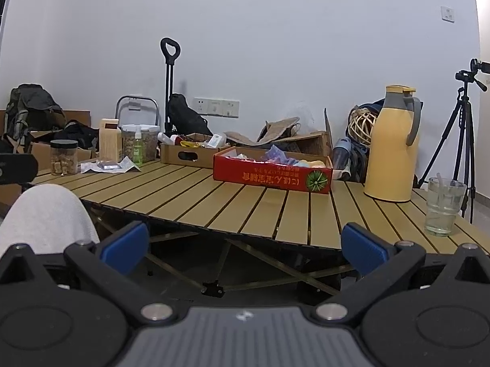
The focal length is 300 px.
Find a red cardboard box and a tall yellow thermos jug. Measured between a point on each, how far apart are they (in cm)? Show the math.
Red cardboard box: pixel (228, 169), depth: about 81.6 cm
Tall yellow thermos jug: pixel (395, 131), depth: about 70.4 cm
Gap in the image plane: about 44.7 cm
Depth gap = 81.6 - 70.4 = 11.2 cm
Straight-line distance = sqrt(gap in the image plane^2 + depth gap^2) = sqrt(44.7^2 + 11.2^2) = 46.1 cm
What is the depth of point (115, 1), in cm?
160.3
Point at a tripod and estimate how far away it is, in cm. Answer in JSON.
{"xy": [462, 110], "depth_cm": 109.2}
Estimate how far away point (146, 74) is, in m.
1.63
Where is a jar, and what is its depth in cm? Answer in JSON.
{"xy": [63, 157], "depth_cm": 71.6}
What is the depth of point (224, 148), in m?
1.01
